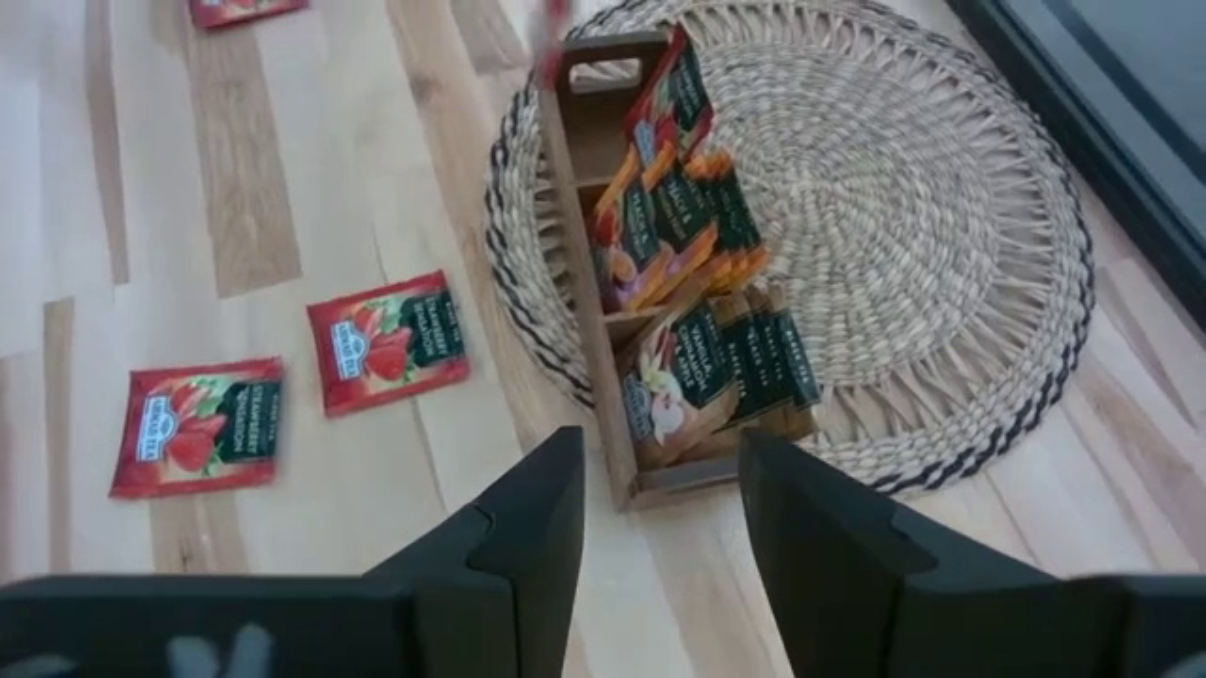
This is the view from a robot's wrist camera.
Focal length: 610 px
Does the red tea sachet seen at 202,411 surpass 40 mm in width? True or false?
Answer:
True
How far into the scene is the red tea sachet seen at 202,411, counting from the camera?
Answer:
30.7 cm
